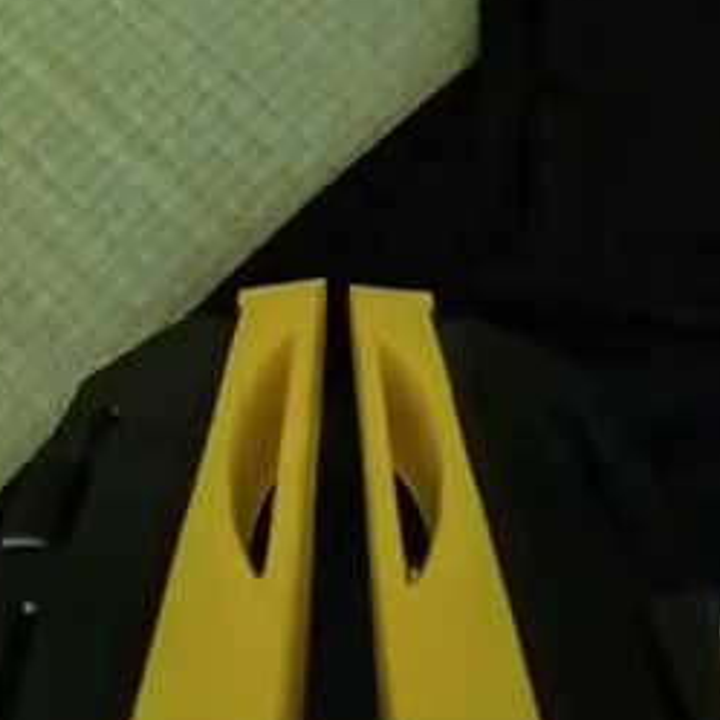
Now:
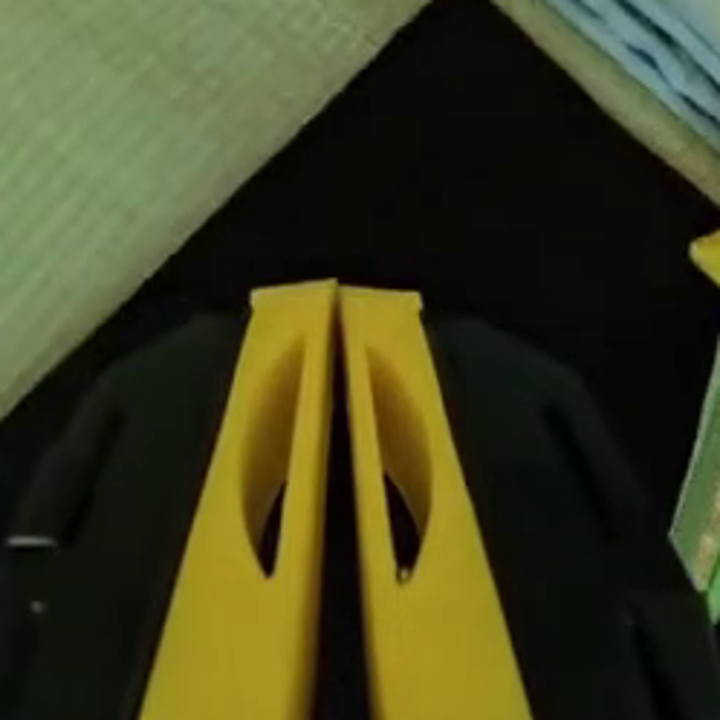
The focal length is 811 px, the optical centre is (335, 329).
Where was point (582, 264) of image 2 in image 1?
out of view
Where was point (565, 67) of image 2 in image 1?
out of view
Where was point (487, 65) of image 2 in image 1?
out of view
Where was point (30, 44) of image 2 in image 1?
out of view
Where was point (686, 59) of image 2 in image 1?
out of view
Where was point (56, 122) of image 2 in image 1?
out of view
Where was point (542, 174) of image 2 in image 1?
out of view
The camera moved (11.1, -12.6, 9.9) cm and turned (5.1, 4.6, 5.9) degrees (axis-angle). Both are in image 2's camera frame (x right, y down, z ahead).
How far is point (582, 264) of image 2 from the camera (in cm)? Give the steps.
Match in image 1: out of view, so can't triangulate
Depth by eye ≈ 37.4 cm
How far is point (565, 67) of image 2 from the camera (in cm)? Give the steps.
Match in image 1: out of view, so can't triangulate
Depth by eye ≈ 42.3 cm
